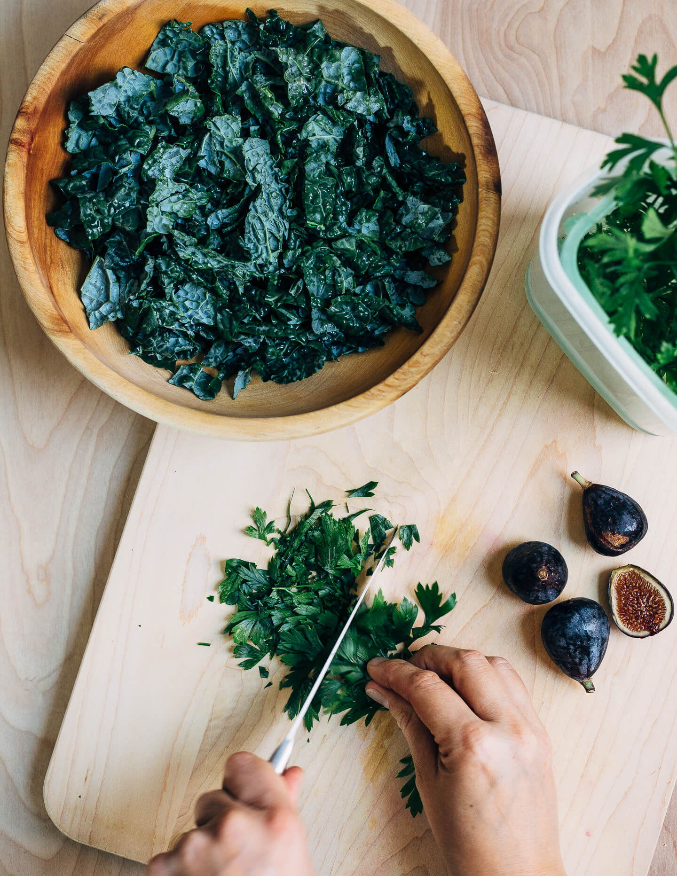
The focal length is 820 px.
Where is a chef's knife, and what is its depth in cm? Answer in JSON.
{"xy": [297, 723], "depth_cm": 44.3}
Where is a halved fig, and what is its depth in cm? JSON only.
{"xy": [638, 602], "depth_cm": 49.3}
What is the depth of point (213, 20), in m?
0.452
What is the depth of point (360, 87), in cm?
44.6
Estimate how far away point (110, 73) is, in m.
0.445
